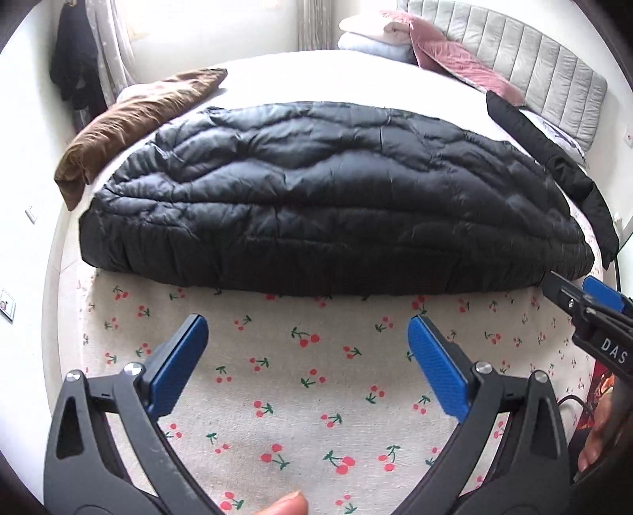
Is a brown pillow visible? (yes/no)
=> Yes
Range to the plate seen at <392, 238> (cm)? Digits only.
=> Not in frame
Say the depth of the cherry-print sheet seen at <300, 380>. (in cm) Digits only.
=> 13.5
